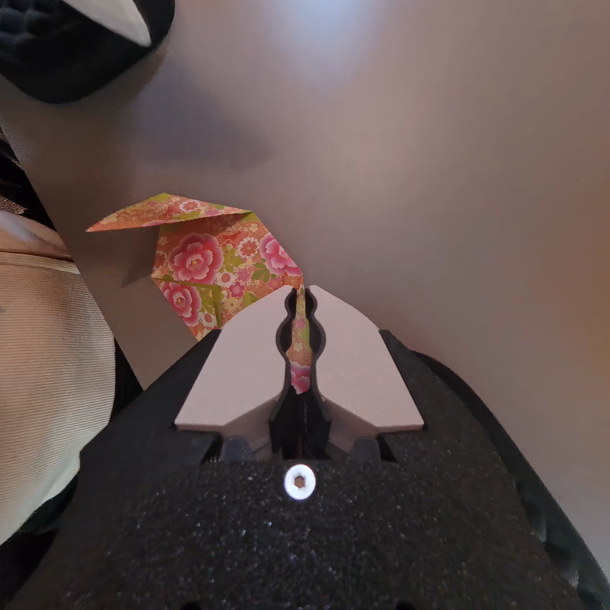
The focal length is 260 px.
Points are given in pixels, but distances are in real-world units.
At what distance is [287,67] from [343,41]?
0.129 feet

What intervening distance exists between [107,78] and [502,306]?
283 mm

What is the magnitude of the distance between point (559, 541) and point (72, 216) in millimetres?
311

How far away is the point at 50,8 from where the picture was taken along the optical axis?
150mm

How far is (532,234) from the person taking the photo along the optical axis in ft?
0.487

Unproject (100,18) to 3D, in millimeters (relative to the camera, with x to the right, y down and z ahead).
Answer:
(-66, -92, 82)

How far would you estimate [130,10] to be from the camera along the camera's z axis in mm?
80

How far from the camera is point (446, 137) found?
0.509 ft

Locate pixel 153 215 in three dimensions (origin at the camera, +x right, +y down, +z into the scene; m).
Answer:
(-0.088, -0.052, 0.149)

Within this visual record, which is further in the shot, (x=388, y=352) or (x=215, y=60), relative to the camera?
(x=215, y=60)

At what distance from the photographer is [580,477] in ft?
0.450

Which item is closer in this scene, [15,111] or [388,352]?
[388,352]

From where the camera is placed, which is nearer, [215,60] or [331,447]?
[331,447]

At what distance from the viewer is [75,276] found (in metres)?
0.186

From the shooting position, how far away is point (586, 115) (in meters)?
0.152

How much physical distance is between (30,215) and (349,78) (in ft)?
0.824

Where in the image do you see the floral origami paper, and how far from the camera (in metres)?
[211, 260], 0.152 metres

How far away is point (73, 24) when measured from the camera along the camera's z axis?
0.149 m
